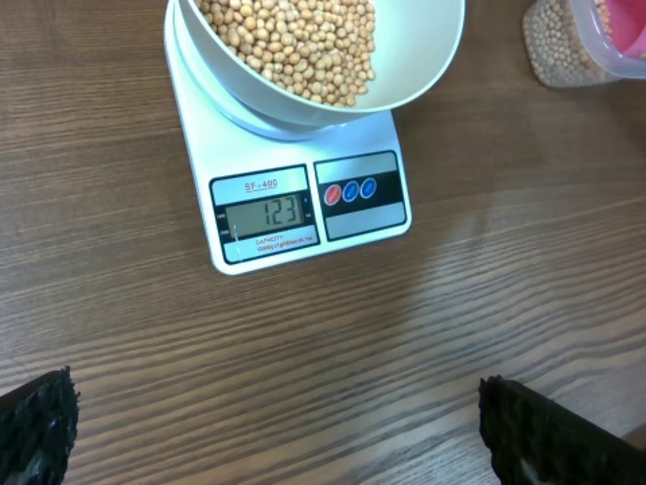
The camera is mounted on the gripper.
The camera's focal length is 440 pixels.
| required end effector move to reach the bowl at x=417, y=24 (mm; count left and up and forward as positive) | [-81, 75, 238] |
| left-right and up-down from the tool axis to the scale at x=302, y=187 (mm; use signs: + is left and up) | [-8, -24] |
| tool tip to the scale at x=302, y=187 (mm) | 211 |
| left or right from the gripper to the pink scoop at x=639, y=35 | right |
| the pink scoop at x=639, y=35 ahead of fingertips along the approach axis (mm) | 311 |
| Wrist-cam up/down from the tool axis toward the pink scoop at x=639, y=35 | up |
